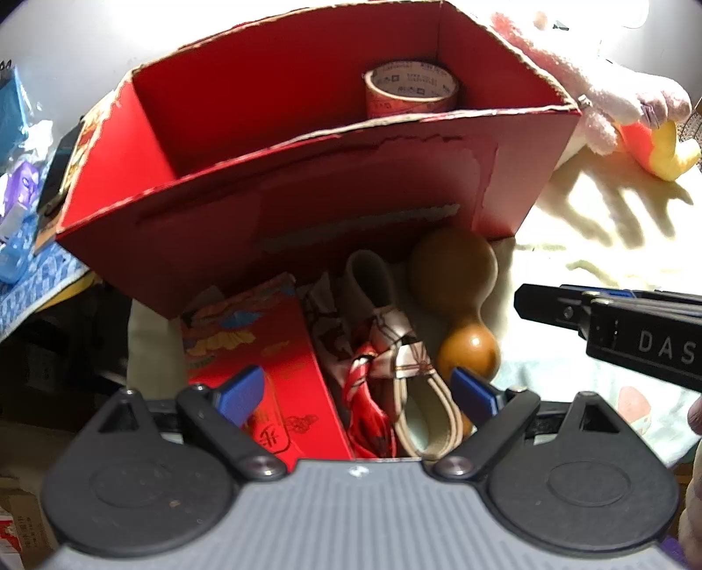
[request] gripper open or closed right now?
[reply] open
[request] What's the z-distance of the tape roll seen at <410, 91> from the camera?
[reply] Roughly 29.7cm
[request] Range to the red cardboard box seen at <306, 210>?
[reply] Roughly 16.2cm
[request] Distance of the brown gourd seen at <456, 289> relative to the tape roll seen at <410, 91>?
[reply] Roughly 23.7cm
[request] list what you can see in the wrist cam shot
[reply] An open red box with a roll of tape in it, a red printed item, a ribbon-like strap with a bow, a brown gourd, a pink plush toy and a blue patterned cloth.
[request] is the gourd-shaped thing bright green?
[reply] No, it's brown.
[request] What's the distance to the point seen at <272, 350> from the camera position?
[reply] Roughly 17.9cm
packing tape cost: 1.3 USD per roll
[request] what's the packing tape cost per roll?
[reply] 1.3 USD
